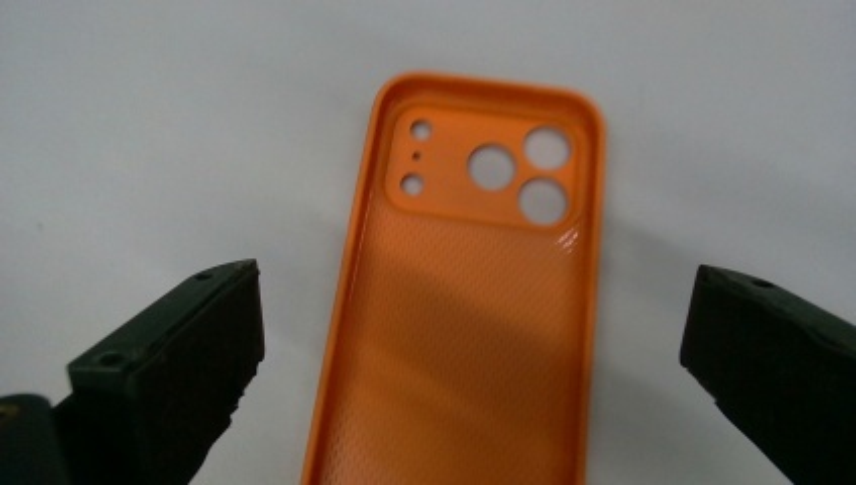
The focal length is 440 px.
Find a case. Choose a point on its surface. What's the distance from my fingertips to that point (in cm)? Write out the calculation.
Where the fingertips would meet: at (462, 267), depth ≈ 11.2 cm
Case: at (469, 342), depth ≈ 13.3 cm
Forward = object depth − fingertip depth = 13.3 − 11.2 = 2.1 cm
Right of the fingertips ≈ 0.4 cm
Down from the fingertips ≈ 2.4 cm
Distance = √(forward² + right² + down²) = √(2.1² + 0.4² + 2.4²) = 3.2 cm
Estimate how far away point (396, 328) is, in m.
0.135
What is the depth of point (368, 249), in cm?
14.2
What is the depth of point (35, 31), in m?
0.171
